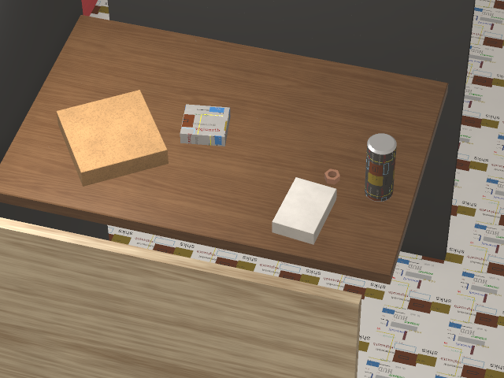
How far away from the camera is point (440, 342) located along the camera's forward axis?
3775mm

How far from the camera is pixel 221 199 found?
3053 millimetres

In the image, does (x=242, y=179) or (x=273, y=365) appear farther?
(x=242, y=179)

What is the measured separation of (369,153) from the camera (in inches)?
116.65

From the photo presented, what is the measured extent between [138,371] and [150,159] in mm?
486

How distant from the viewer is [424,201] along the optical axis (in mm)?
3814

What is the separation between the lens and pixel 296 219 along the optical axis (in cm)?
297.7

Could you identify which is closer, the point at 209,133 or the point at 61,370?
the point at 61,370

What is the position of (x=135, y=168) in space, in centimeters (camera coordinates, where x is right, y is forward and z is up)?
(-22.0, 309.2, 3.9)

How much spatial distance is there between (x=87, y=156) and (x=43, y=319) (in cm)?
44.4

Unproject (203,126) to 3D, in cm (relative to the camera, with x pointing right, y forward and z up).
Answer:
(-9.3, 314.5, 12.0)

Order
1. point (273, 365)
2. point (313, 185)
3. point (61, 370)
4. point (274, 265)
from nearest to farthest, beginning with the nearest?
point (273, 365), point (61, 370), point (313, 185), point (274, 265)

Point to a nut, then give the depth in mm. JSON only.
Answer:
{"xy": [331, 173], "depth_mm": 3085}

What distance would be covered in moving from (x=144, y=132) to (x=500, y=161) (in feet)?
4.383

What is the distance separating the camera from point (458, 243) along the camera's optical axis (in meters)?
3.977

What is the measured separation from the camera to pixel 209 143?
3.144 meters

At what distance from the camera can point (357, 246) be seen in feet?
9.749

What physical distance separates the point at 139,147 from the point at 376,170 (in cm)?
45.4
